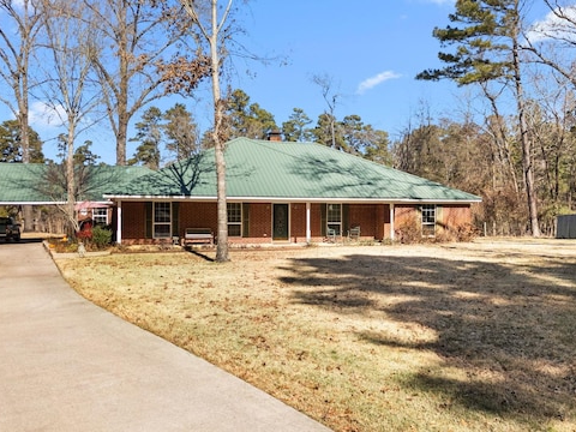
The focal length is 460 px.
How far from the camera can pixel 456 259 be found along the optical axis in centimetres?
1465

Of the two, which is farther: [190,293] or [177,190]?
[177,190]

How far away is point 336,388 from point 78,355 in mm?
3255

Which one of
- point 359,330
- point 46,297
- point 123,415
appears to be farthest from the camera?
point 46,297

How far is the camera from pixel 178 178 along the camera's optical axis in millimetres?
21869

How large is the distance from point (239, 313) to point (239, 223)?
14173mm

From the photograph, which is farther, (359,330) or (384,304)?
(384,304)

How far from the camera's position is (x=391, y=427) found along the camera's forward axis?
3606 millimetres

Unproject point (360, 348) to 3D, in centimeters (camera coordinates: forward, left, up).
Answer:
(572, -92, -168)

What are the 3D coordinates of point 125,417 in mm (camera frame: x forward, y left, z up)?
(3872, 1346, -1671)

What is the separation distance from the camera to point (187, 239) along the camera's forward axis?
67.8 ft

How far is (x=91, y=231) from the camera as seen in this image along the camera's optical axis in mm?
19710

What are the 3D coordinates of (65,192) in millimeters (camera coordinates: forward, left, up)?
(28018, 13249, 1396)

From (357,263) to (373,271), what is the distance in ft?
6.12

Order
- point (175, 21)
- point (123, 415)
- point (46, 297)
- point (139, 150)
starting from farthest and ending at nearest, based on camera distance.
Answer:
point (139, 150)
point (175, 21)
point (46, 297)
point (123, 415)

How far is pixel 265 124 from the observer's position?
2130 inches

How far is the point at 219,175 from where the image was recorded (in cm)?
1508

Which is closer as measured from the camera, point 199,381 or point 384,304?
point 199,381

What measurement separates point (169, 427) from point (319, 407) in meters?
1.27

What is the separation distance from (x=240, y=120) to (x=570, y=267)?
44675mm

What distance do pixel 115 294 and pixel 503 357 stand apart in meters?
7.69

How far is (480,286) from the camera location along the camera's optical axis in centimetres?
968

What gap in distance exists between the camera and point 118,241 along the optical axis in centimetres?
1989
